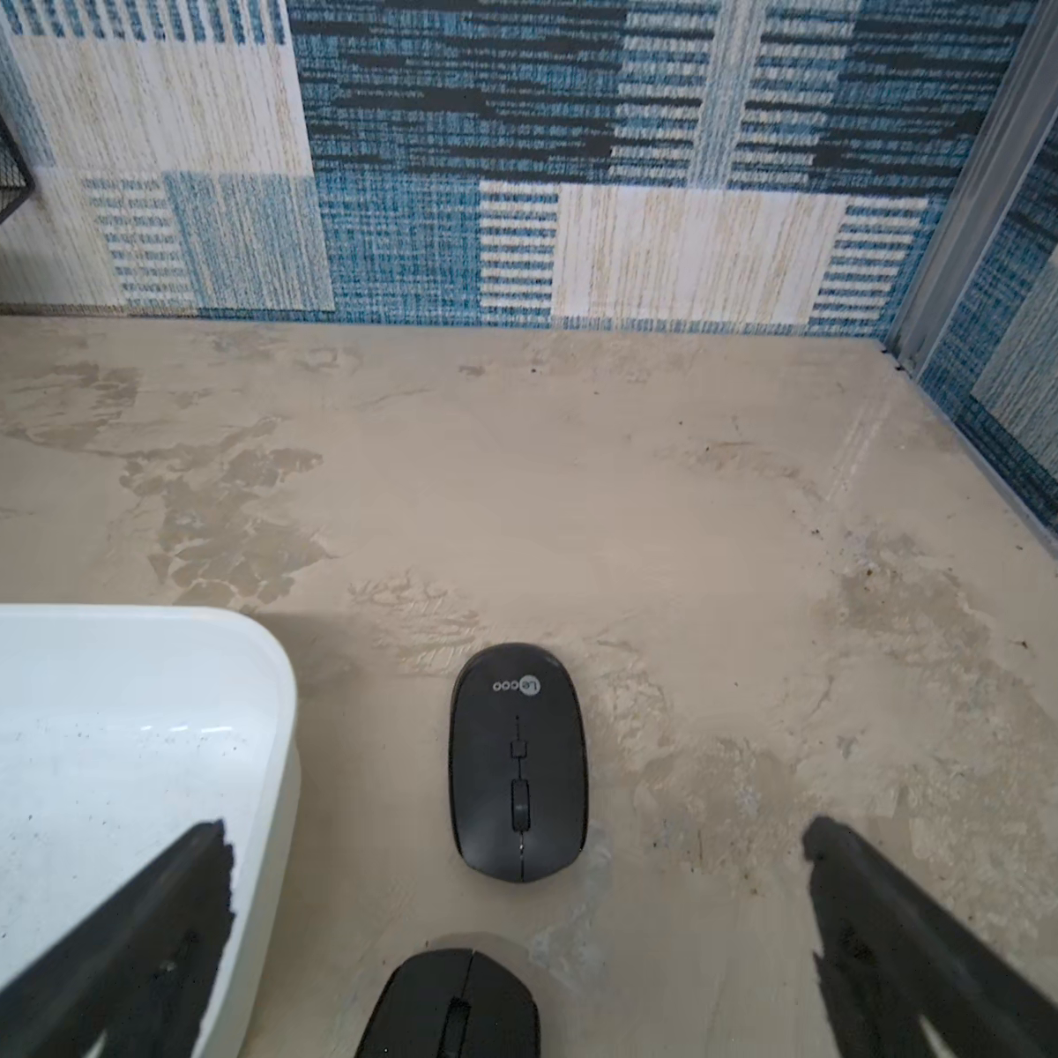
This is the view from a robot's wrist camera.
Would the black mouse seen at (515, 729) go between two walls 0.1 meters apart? yes
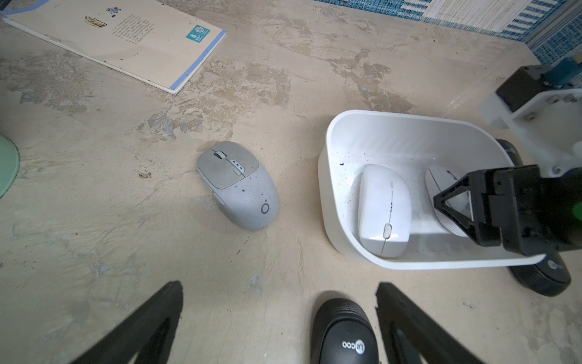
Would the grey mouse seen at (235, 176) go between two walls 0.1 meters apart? yes
